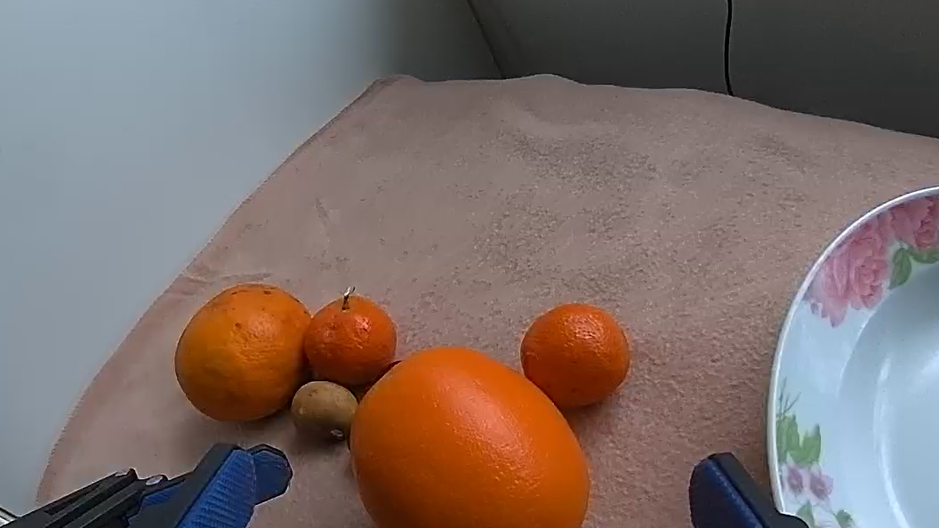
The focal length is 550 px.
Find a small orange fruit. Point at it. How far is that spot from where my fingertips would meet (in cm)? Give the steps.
Where the fingertips would meet: pixel (471, 451), depth: about 12.9 cm
Small orange fruit: pixel (574, 346), depth: about 17.3 cm
Forward = object depth - fingertip depth = 17.3 - 12.9 = 4.4 cm
Right of the fingertips: about 3.3 cm
Down from the fingertips: about -2.2 cm
Distance = sqrt(forward^2 + right^2 + down^2) = sqrt(4.4^2 + 3.3^2 + (-2.2)^2) = 5.9 cm
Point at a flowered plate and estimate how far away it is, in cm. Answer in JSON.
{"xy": [925, 326], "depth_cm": 13.8}
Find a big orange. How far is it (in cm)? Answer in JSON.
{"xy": [470, 470], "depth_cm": 13.3}
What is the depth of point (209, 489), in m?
0.089
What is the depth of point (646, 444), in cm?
17.3
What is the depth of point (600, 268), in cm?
22.5
